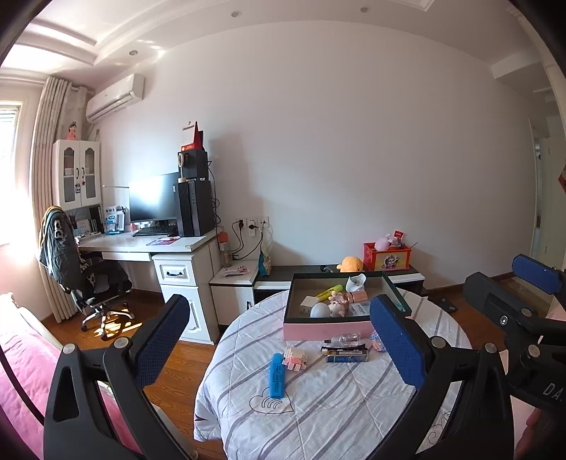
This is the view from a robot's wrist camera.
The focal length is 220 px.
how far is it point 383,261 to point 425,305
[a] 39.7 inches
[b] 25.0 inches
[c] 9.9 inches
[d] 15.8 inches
[a]
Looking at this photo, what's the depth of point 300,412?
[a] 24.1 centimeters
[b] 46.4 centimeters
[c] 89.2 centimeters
[a]
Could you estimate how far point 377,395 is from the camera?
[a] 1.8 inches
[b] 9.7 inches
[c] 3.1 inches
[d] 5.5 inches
[b]
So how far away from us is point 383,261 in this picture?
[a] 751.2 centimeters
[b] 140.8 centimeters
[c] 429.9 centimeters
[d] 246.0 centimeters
[b]
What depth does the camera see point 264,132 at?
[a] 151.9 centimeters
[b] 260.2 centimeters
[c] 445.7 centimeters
[a]
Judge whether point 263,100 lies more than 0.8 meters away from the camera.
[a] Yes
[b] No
[a]
